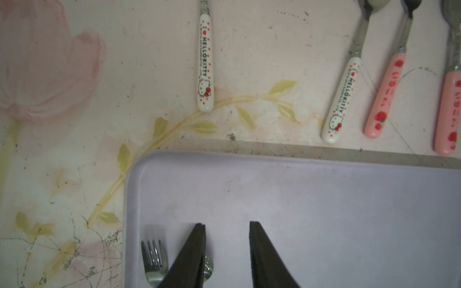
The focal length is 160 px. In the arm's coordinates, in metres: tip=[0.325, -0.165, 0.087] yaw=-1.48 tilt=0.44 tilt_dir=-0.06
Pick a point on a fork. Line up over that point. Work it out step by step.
Fork: pixel (154, 258)
Where the gripper would land: (223, 190)
Gap right in the picture ≈ -0.070 m
Gap up in the picture ≈ -0.065 m
Picture right, in the arm's axes = (cos(yaw), sin(yaw)) = (cos(-1.48), sin(-1.48)) = (0.091, -0.996)
Picture up, in the arm's axes = (-sin(yaw), cos(yaw)) = (0.996, 0.091)
Move = gap right × picture right + gap up × picture up = -0.070 × (0.091, -0.996) + (-0.065) × (0.996, 0.091) = (-0.071, 0.064) m
New position = tip + move = (0.325, -0.165) + (-0.071, 0.064) = (0.254, -0.101) m
Length of the move = √((-0.071)² + 0.064²) = 0.096 m
Lined up before moving (within 0.02 m)? 0.096 ≥ 0.02, so no
